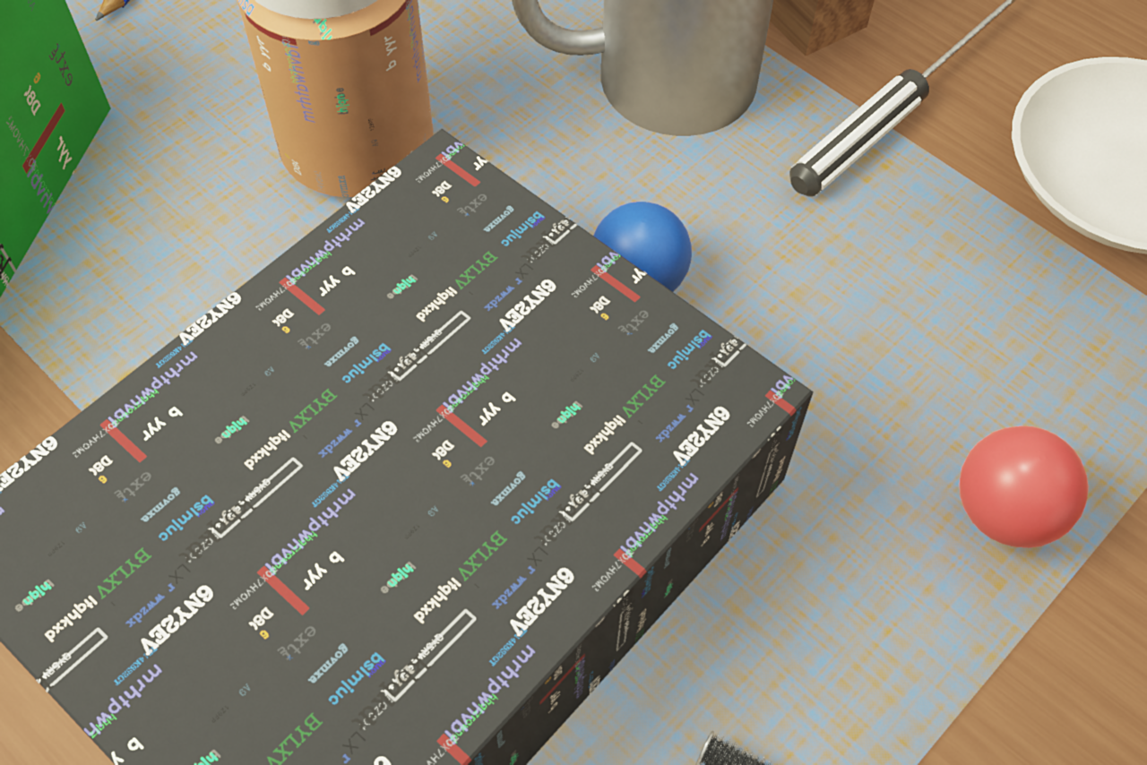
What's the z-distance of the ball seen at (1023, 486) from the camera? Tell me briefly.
It's about 15.8 inches away.
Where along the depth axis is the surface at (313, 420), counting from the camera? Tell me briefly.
Its depth is about 15.1 inches.
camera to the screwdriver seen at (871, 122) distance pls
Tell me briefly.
Looks like 20.0 inches.
